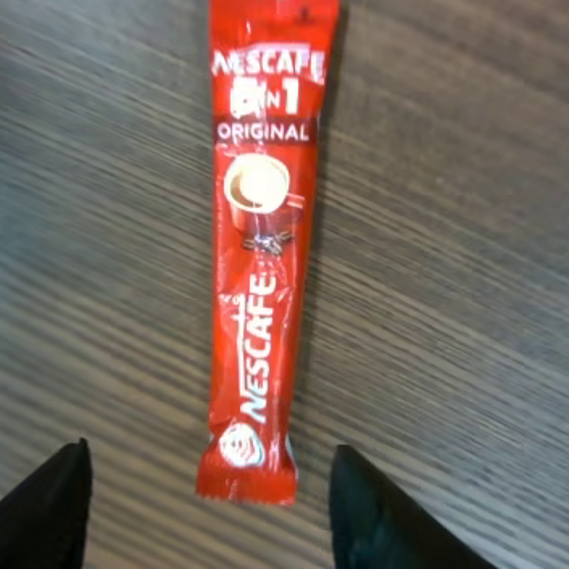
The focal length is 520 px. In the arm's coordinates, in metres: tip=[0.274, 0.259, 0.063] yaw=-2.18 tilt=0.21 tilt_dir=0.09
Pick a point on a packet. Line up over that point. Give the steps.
Packet: at (273, 23)
Going straight down, the gripper lands at: (239, 339)
Gap right in the image ≈ 0.007 m
Gap up in the image ≈ 0.086 m
Image right, in the arm's axes = (cos(yaw), sin(yaw)) = (cos(-2.18), sin(-2.18)) = (-0.572, -0.820)
Image up, in the arm's axes = (-sin(yaw), cos(yaw)) = (0.820, -0.572)
Move = gap right × image right + gap up × image up = 0.007 × (-0.572, -0.820) + 0.086 × (0.820, -0.572) = (0.067, -0.055) m
New position = tip + move = (0.274, 0.259) + (0.067, -0.055) = (0.341, 0.204) m
Distance to move = √(0.067² + (-0.055)²) = 0.087 m
Lined up already (within 0.02 m)? 0.087 ≥ 0.02, so no
